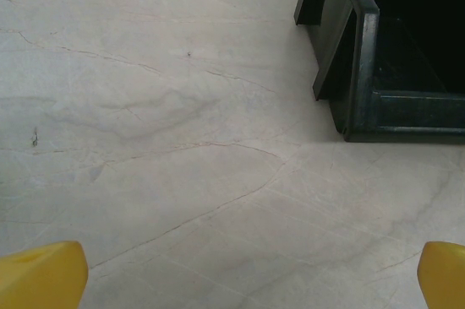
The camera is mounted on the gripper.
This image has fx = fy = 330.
Measured from the fingertips in the gripper frame, the black bin seen at x=415, y=23 lies 0.148 m right, 0.034 m up and 0.240 m forward.
